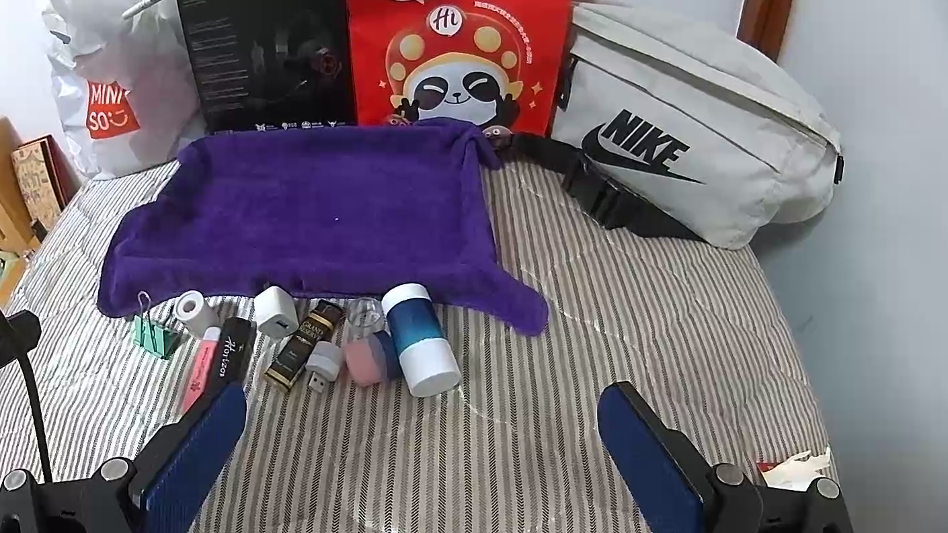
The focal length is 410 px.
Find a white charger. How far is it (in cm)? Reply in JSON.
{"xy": [273, 308], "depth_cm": 28.7}
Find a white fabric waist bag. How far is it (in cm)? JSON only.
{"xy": [681, 111], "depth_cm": 32.5}
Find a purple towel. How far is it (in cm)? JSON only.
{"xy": [319, 211], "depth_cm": 39.4}
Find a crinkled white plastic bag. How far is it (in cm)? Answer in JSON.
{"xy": [124, 93], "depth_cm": 35.2}
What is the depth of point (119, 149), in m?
0.416
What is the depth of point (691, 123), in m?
0.320
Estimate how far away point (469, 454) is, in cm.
24.5
